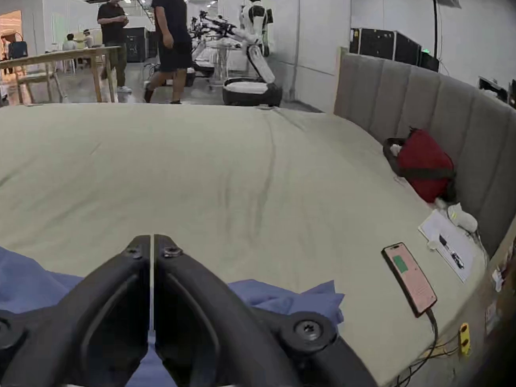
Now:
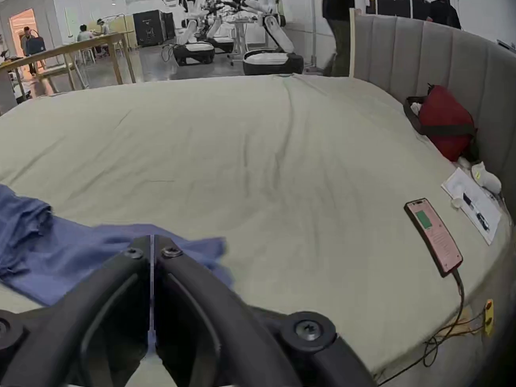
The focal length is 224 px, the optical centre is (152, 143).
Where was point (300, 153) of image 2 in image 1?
[282, 195]
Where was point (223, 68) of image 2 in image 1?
[202, 93]
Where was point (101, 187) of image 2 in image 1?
[75, 221]
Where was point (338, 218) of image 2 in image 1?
[318, 265]
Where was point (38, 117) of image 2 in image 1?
[12, 128]
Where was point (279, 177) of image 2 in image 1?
[261, 221]
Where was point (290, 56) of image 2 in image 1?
[270, 87]
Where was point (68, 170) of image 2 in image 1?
[40, 196]
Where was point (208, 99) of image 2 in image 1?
[190, 128]
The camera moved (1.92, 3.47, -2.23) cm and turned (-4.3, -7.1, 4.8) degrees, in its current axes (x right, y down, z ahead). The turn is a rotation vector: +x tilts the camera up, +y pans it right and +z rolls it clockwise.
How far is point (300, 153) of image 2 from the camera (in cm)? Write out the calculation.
In image 1: (282, 195)
Lens distortion: too large to triangulate
Estimated depth ≈ 41.3 cm
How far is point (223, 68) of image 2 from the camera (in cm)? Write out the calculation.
In image 1: (202, 93)
Lens distortion: small
With the camera's turn undone = (202, 93) rotated by (4.3, 7.1, -4.8) degrees = (228, 67)
Shift in x = 228 - 223 = 5 px, too small to triangulate
Estimated depth ≈ 323.5 cm
